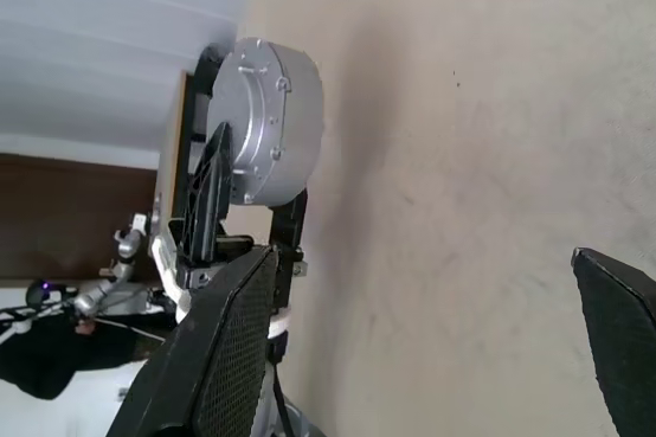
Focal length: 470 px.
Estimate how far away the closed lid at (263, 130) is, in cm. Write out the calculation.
Actual span ≈ 7.9 cm
Opposite edges: (251, 203), (278, 46)
Apparent span = √((278 − 251)² + (203 − 46)²) = 159 px
Distance = focal length × actual span ÷ apparent span = 470 × 7.9 ÷ 159 = 23.4 cm
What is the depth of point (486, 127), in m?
0.206
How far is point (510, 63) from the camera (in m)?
0.195
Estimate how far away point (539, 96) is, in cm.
18.0
